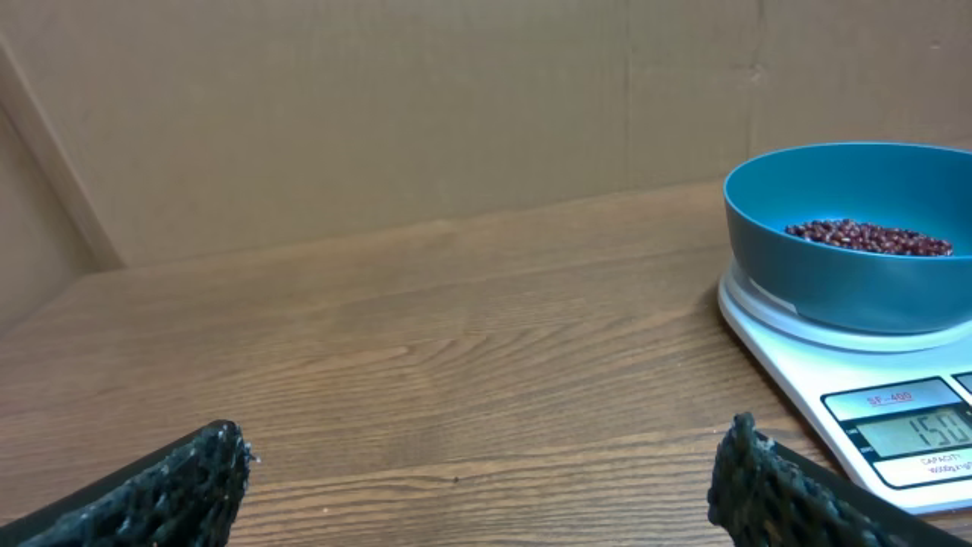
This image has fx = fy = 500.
Prompt: State the lateral offset of the white scale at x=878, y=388 with respect to the gripper tips. Measure in cm. Answer in JSON. Use signs: + is right.
Response: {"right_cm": 21.6}

Prompt: State the lateral offset of the display with respect to the gripper tips. Measure in cm. Answer in JSON. Use signs: + is right.
Response: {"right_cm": 22.6}

Prompt: State the lateral offset of the blue bowl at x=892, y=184 with respect to the gripper tips. Measure in cm. Answer in JSON. Positive means right.
Response: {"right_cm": 29.1}

Prompt: Would the blue bowl remain out ahead of the end effector after it moves 20 cm forward? Answer in JSON.
Response: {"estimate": true}

